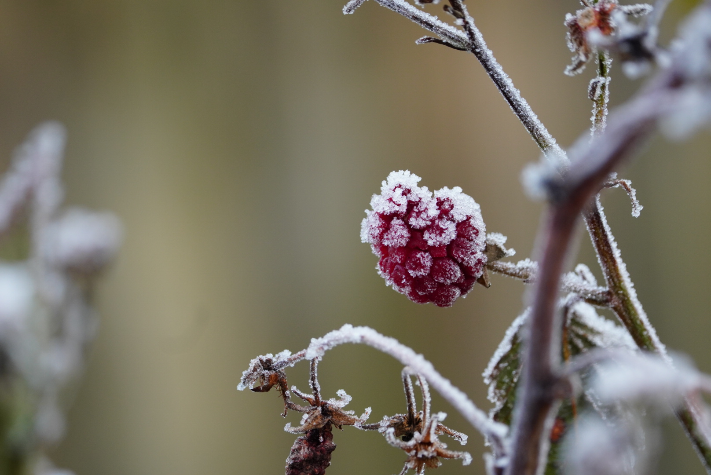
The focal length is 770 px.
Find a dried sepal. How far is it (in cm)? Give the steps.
Pixel: (324, 409)
Endpoints: (292, 404), (367, 419)
Size in pixels = sqrt((367 - 292)^2 + (419 - 404)^2) = 76 px
Actual size ≈ 1.0 cm
Depth = focal length * actual size / size in pixels = 770 * 1.0 / 76 = 10.1 cm
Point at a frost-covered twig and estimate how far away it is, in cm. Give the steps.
Pixel: (416, 367)
Endpoints: (333, 330), (507, 430)
Size in pixels = sqrt((507 - 333)^2 + (430 - 330)^2) = 201 px
Actual size ≈ 2.3 cm
Depth = focal length * actual size / size in pixels = 770 * 2.3 / 201 = 8.8 cm
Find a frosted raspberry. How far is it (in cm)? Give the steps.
Pixel: (426, 239)
Endpoints: (383, 181), (467, 292)
Size in pixels = sqrt((467 - 383)^2 + (292 - 181)^2) = 139 px
Actual size ≈ 1.9 cm
Depth = focal length * actual size / size in pixels = 770 * 1.9 / 139 = 10.5 cm
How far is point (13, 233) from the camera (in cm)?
6.6
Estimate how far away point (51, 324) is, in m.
0.065
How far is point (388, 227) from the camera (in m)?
0.105
